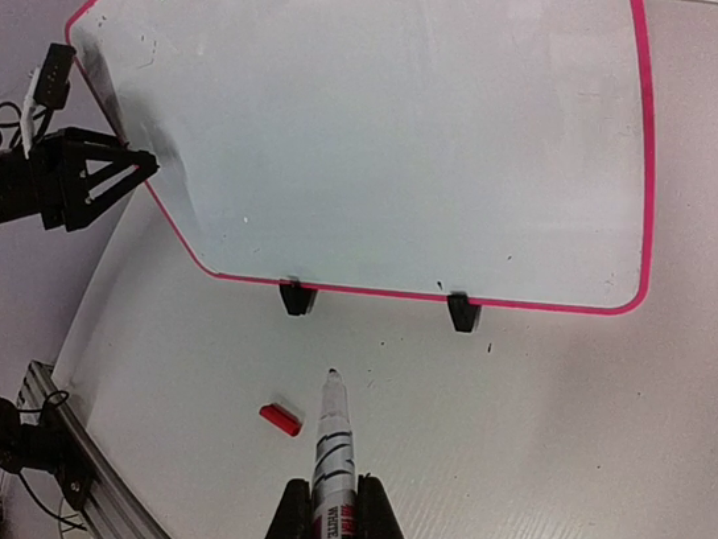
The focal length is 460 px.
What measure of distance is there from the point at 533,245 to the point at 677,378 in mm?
139

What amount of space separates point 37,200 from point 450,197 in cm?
31.3

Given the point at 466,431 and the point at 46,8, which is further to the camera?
the point at 46,8

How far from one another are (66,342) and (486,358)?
65.7 centimetres

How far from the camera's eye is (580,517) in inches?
9.66

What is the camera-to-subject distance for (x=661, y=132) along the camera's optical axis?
30.7 centimetres

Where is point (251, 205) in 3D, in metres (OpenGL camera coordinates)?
(-0.083, 0.050, -0.344)

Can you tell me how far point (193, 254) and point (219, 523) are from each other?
0.887 ft

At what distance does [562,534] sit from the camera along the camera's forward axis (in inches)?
9.68

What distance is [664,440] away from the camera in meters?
0.237

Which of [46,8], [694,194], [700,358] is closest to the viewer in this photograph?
[700,358]

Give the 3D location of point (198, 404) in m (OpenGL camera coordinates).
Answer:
(-0.166, -0.141, -0.439)

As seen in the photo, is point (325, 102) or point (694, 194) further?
point (694, 194)

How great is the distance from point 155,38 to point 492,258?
26.9cm

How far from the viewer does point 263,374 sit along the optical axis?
41.3cm

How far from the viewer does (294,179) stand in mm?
304

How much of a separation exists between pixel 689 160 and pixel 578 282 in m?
0.160

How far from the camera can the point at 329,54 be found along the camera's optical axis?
0.225 metres

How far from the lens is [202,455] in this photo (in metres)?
0.413

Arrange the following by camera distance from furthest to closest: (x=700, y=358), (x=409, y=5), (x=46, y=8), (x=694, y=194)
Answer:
(x=46, y=8)
(x=694, y=194)
(x=700, y=358)
(x=409, y=5)

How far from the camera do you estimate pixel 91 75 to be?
1.030 feet

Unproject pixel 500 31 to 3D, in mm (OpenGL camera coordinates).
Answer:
(65, 107, -180)

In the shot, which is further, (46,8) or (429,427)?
(46,8)
